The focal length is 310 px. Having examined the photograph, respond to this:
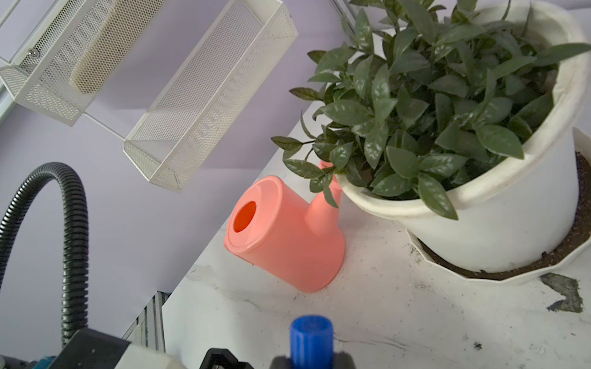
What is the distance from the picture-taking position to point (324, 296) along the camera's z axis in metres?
0.368

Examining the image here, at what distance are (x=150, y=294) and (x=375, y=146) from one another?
27.25 inches

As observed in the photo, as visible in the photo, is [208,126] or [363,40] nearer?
[363,40]

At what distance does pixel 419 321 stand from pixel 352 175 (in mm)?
161

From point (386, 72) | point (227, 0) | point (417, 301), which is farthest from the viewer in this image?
point (227, 0)

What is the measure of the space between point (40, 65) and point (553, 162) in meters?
0.505

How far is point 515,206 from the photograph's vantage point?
181mm

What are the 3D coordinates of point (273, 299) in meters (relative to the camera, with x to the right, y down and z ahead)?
(-0.029, 0.154, 0.429)

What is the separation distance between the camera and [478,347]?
9.23 inches

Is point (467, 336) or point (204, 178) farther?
point (204, 178)

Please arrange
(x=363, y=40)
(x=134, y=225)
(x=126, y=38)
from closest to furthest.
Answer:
(x=363, y=40) → (x=126, y=38) → (x=134, y=225)

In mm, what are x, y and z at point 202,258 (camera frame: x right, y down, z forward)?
(-193, 146, 645)

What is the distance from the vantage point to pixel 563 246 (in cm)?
22.4

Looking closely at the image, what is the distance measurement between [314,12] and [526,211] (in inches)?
23.44

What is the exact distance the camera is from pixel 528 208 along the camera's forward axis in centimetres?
18.7

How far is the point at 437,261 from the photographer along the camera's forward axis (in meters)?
0.285

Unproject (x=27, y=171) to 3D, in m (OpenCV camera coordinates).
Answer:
(-0.447, -0.019, 0.536)

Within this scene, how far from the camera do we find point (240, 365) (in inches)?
7.99

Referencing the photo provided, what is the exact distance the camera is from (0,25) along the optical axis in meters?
0.457

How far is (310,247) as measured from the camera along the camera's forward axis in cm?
34.1

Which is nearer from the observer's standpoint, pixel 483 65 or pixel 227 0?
pixel 483 65

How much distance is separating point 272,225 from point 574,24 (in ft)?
0.860

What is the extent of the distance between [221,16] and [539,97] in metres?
0.531
